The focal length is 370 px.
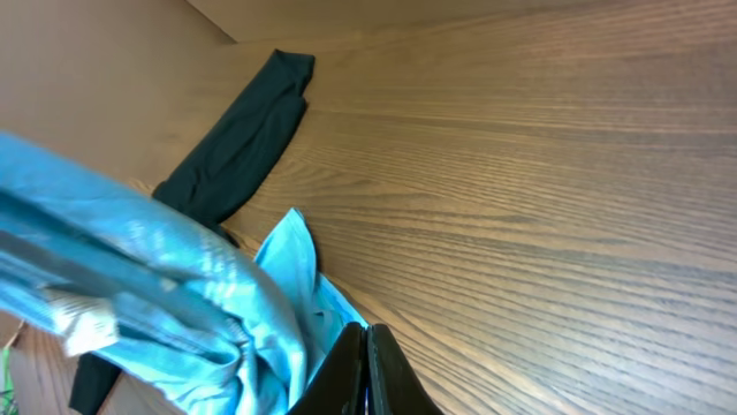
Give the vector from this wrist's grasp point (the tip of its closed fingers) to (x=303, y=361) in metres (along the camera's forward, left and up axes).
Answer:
(0.234, 0.054, -0.103)

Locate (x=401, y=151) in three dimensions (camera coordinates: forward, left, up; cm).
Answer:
(43.7, -4.2, 6.3)

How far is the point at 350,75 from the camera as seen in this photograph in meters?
0.561

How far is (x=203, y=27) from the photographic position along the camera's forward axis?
878mm

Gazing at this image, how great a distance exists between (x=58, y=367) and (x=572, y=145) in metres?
0.824

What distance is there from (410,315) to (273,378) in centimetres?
13.7

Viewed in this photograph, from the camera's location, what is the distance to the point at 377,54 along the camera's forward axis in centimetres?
55.0

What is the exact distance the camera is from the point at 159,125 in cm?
86.4

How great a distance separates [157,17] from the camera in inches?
31.78

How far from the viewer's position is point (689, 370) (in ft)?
0.750

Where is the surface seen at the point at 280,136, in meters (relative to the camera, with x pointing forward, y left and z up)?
(0.566, 0.128, 0.105)

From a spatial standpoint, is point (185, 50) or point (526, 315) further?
point (185, 50)

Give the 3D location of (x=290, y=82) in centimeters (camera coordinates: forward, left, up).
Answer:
(62.2, 12.4, 20.6)

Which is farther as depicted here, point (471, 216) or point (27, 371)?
point (27, 371)

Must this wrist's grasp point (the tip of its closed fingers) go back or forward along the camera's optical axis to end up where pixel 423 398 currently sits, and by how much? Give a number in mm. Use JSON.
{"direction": "back", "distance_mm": 37}

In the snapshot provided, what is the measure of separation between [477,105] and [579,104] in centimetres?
10.1

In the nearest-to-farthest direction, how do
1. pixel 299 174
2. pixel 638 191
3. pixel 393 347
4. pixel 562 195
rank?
1. pixel 393 347
2. pixel 638 191
3. pixel 562 195
4. pixel 299 174

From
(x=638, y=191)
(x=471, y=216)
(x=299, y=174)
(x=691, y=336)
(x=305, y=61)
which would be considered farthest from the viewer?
(x=305, y=61)

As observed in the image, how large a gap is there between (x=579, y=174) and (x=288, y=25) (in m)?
0.581

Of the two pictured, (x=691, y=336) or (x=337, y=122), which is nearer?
(x=691, y=336)

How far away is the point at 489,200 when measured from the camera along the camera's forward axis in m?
0.351

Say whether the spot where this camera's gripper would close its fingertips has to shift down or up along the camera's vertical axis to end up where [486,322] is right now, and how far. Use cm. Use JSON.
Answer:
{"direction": "down", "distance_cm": 6.0}

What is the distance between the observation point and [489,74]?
1.380ft

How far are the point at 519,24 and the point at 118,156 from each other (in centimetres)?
82.8

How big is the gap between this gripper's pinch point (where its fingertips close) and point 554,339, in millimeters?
235

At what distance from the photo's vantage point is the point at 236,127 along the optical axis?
2.124 ft

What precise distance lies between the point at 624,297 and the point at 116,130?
932mm
